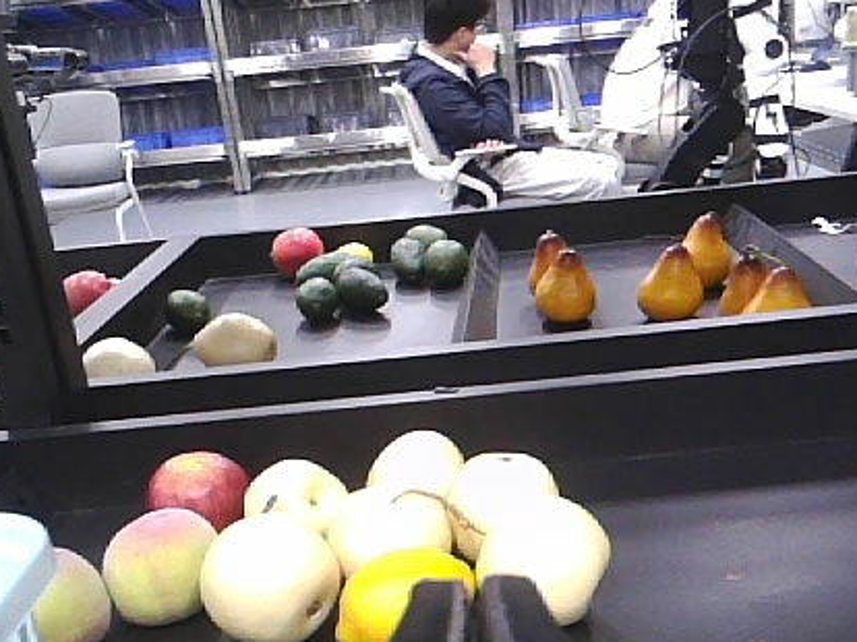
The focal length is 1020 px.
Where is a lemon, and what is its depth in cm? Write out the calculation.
Pixel: (375, 595)
Edges: (336, 634), (450, 555)
Size in pixels = sqrt((450 - 336)^2 + (634 - 555)^2) = 139 px
Actual size ≈ 8.2 cm
Distance from the camera = focal length * actual size / size in pixels = 1020 * 8.2 / 139 = 60.2 cm
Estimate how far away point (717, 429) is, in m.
0.87
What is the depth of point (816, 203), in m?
1.62
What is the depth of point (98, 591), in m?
0.66
